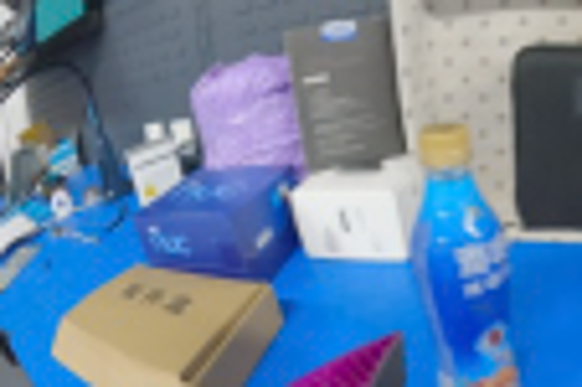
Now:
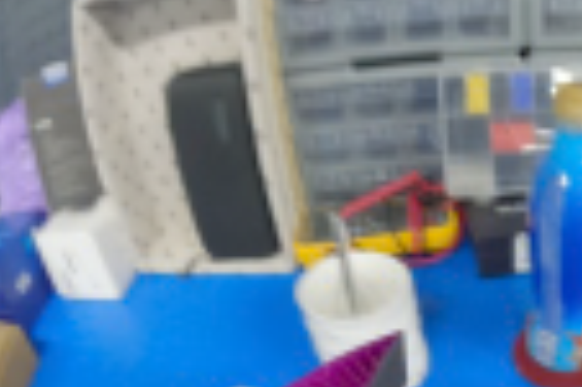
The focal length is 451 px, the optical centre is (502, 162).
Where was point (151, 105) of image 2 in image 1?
[466, 76]
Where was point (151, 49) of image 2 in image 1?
[474, 22]
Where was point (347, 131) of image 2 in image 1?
out of view
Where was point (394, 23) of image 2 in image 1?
out of view
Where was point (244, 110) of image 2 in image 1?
out of view
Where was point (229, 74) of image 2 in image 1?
out of view
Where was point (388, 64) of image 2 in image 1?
out of view
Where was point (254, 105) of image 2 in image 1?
out of view
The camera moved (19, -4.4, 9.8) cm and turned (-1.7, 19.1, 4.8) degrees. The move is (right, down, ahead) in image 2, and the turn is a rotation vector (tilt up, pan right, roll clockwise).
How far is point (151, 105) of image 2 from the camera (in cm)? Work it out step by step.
In image 1: (466, 76)
Lens distortion: too large to triangulate
Estimated depth ≈ 41.9 cm
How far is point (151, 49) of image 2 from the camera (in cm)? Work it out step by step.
In image 1: (474, 22)
Lens distortion: too large to triangulate
Estimated depth ≈ 39.5 cm
